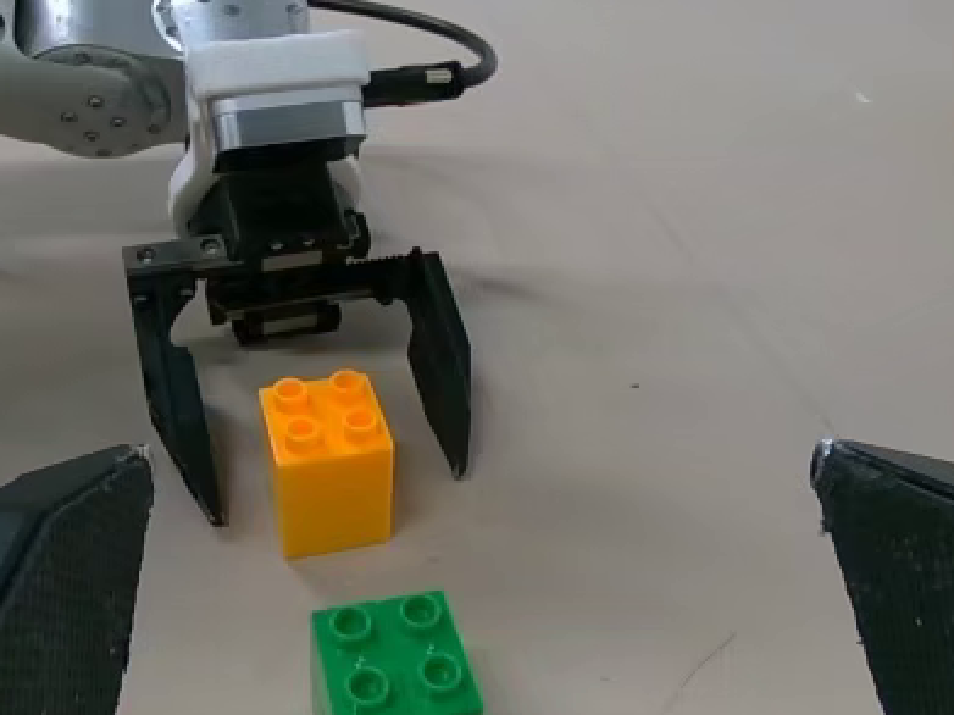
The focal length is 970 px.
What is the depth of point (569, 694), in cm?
24.6
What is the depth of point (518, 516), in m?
0.292
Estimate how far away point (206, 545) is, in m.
0.277
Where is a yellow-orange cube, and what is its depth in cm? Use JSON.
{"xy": [325, 455], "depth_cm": 25.8}
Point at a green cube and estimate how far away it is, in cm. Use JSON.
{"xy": [394, 699], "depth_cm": 20.6}
